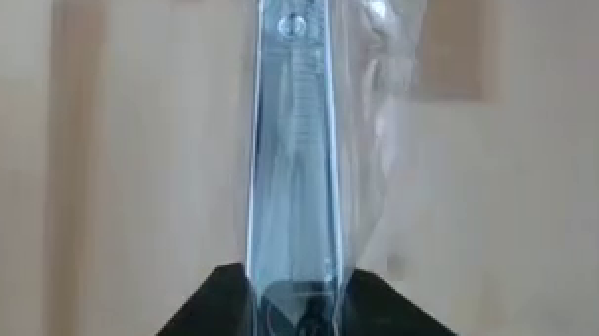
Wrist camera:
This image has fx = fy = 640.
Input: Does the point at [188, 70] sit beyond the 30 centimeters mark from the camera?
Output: no
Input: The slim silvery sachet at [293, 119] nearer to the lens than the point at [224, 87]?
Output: yes
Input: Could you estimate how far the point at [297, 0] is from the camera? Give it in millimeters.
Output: 106 millimeters
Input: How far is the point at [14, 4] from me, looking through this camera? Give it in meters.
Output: 0.165 meters
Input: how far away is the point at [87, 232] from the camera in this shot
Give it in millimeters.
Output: 164 millimeters
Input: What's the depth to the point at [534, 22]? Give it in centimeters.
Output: 21.2 centimeters
